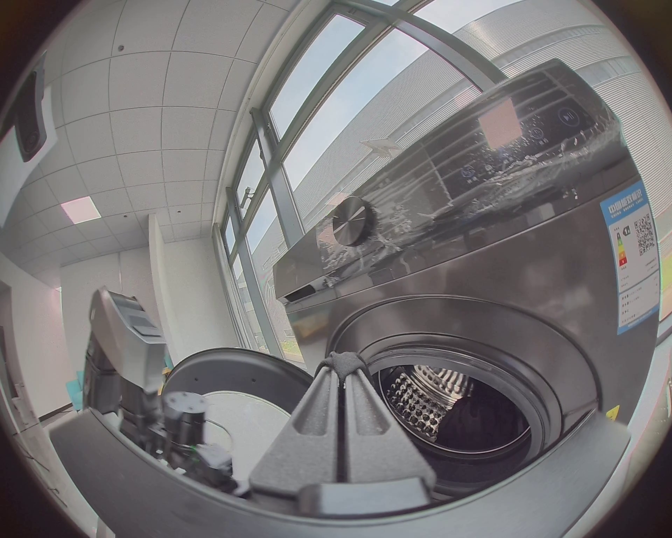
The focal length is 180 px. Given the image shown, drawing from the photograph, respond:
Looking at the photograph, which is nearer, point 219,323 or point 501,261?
point 501,261

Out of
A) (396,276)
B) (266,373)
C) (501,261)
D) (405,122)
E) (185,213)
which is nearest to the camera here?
(501,261)

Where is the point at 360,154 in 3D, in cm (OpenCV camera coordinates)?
(13.7, -66.1, 94.0)

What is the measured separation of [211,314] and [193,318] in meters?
0.36

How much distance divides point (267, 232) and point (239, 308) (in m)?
1.99

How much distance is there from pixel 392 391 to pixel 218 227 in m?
4.21

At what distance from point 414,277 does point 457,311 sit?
0.180 ft

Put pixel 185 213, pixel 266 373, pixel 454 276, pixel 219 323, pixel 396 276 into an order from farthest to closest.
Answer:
pixel 219 323 → pixel 185 213 → pixel 266 373 → pixel 396 276 → pixel 454 276

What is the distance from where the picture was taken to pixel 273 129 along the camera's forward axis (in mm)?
1510

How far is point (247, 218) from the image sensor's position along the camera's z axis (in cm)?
234.8

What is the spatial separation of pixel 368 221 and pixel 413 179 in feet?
0.21

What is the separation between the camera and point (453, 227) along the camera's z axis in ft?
0.45

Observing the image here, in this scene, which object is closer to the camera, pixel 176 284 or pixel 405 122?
pixel 405 122

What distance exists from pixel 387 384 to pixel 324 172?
1248 mm

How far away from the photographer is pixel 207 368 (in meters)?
0.30

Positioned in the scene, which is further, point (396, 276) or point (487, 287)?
point (396, 276)

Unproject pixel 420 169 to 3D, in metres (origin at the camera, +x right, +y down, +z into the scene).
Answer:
(0.081, -0.096, 0.152)

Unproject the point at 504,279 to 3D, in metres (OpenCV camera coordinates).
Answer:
(0.141, 0.009, 0.118)

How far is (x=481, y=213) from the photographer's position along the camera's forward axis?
0.12 meters

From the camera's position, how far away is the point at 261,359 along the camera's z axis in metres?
0.32

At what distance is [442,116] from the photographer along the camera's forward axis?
56.3 cm

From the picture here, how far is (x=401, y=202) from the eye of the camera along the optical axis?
6.71 inches

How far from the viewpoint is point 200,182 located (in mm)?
2221
